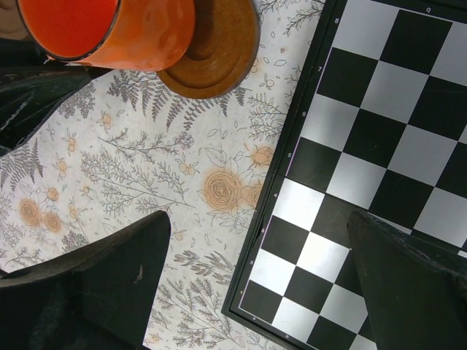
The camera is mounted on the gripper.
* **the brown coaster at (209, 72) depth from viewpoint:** 11.1 inches
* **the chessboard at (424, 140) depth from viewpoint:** 8.9 inches
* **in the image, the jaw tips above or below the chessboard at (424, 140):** Below
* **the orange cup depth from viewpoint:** 7.5 inches
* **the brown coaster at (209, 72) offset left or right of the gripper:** 1.8 inches left
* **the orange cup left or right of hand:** Left
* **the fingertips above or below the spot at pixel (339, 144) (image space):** Below
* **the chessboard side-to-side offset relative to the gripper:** 4.7 inches right
